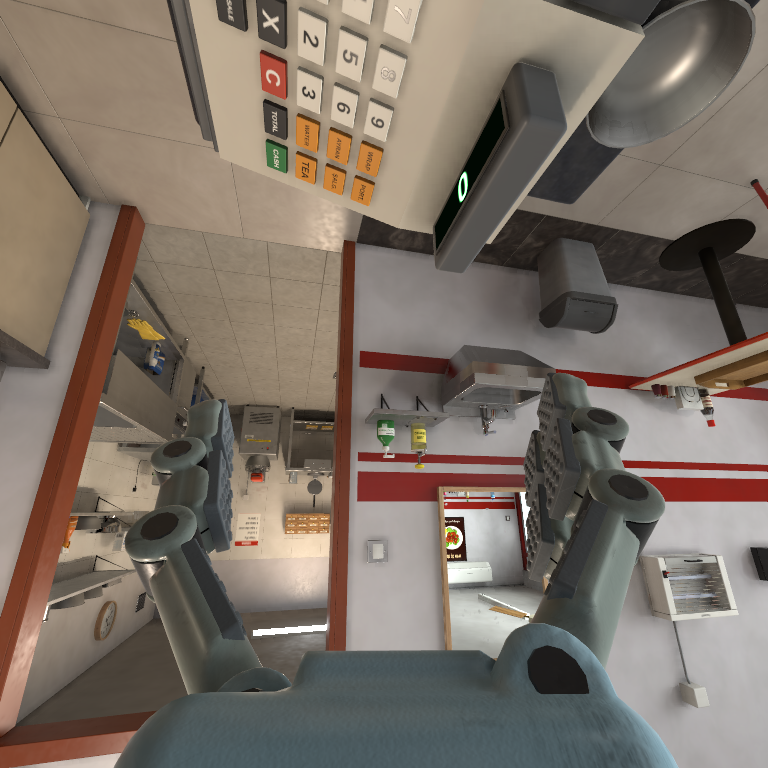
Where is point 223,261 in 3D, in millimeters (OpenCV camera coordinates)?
(-951, -726, 2175)

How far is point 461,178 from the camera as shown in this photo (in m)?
0.372

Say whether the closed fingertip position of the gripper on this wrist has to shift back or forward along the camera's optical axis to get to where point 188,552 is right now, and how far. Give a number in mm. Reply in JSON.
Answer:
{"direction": "back", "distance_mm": 64}

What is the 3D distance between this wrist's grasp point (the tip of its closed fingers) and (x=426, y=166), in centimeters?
34.5

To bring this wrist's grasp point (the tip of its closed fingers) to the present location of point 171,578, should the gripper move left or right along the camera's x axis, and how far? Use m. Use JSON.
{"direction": "left", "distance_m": 0.045}

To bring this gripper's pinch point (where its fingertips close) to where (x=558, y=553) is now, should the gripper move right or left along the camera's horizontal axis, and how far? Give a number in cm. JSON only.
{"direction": "right", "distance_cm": 5.0}

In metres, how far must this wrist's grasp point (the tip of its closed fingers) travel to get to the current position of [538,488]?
0.060

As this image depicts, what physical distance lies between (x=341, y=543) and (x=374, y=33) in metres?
1.545

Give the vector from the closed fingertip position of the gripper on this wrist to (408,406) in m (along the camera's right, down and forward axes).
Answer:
(0.120, 0.095, 1.646)

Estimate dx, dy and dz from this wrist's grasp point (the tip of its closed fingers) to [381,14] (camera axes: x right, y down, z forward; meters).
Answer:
(-0.002, -0.298, 0.137)

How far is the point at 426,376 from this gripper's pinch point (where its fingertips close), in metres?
1.737

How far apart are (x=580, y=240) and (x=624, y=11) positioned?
2042 millimetres

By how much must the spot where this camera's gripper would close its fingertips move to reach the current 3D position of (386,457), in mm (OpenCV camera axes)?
(11, 305, 1450)

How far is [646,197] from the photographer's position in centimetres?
175.0

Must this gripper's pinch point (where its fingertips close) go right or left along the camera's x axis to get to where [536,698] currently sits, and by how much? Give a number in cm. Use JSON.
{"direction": "right", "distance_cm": 2.0}

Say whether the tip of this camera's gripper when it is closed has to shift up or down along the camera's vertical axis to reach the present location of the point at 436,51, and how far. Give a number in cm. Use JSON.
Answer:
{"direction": "up", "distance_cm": 28.1}

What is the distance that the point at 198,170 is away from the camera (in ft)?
5.240

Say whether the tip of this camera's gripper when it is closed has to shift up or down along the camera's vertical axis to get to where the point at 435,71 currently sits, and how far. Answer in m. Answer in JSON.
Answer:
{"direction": "up", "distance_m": 0.275}

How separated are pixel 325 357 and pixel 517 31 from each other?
331.8 cm

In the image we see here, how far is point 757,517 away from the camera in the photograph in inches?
81.60
